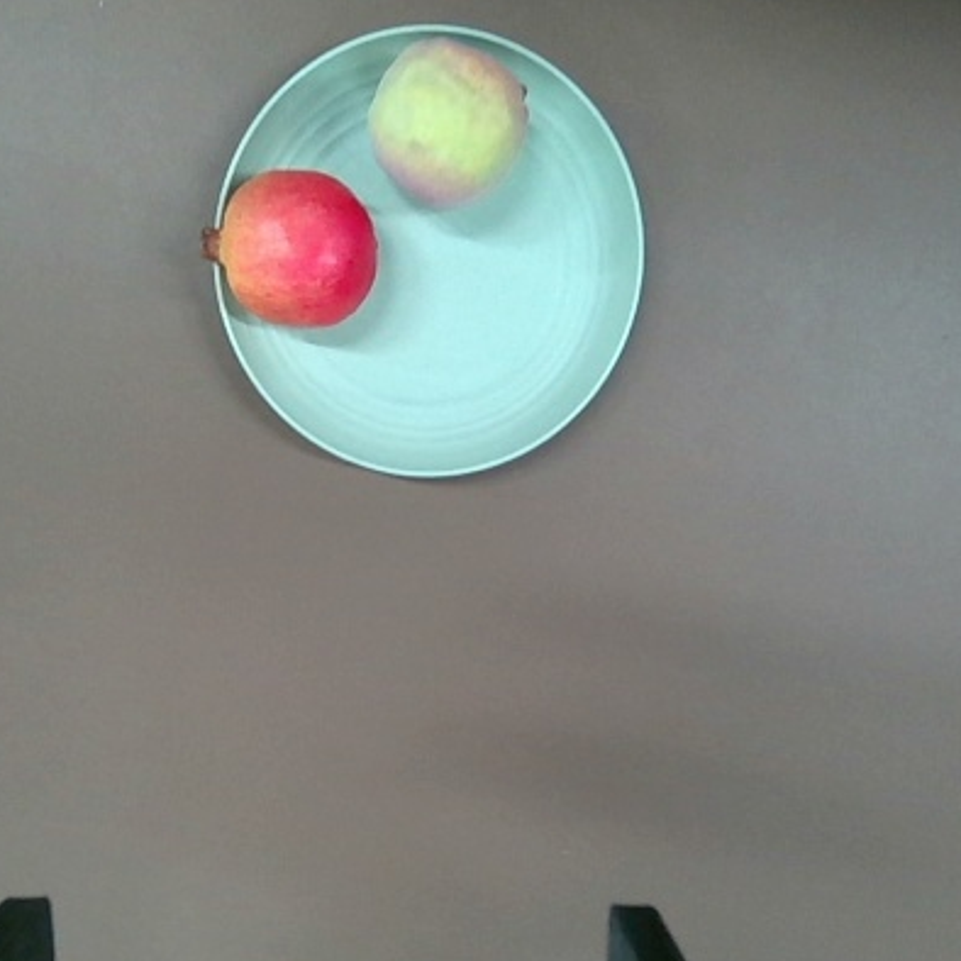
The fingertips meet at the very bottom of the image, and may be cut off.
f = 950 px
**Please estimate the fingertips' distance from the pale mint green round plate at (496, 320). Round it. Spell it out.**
forty-two centimetres

